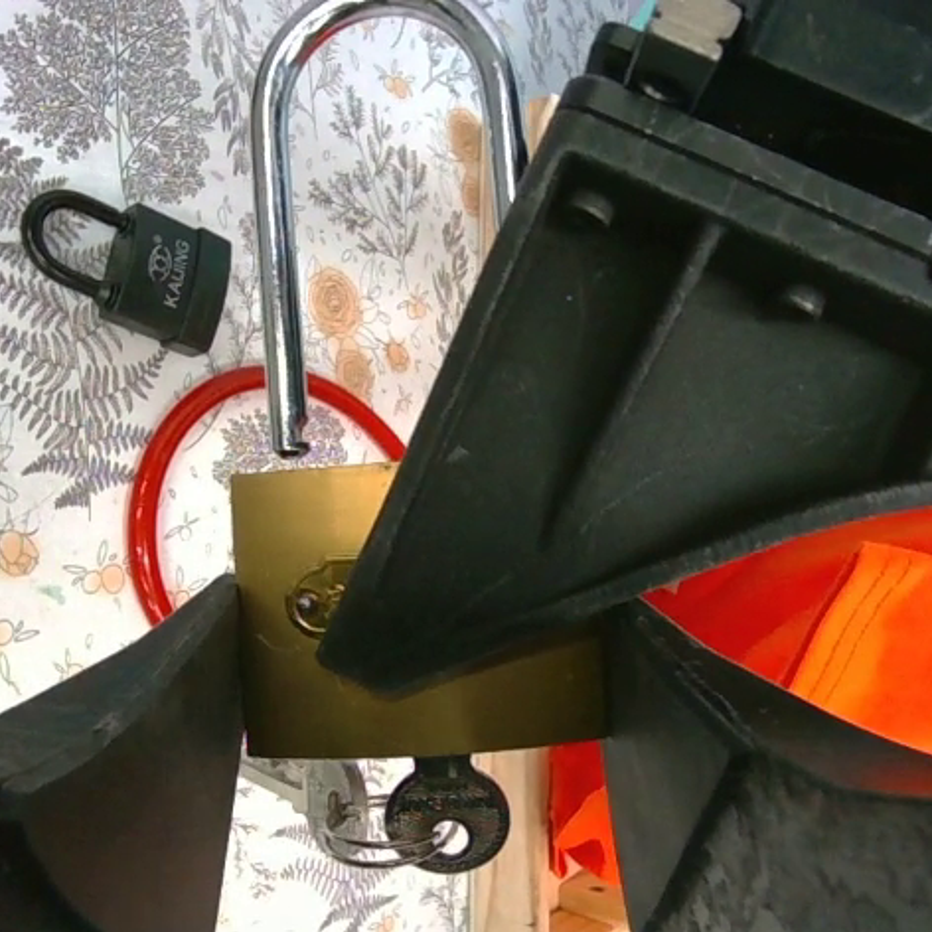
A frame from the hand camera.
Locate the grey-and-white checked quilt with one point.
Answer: Grey-and-white checked quilt not found.
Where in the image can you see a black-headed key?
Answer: <445, 810>
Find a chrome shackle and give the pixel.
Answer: <279, 237>
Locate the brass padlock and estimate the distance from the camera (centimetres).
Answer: <303, 692>, 13.3 cm
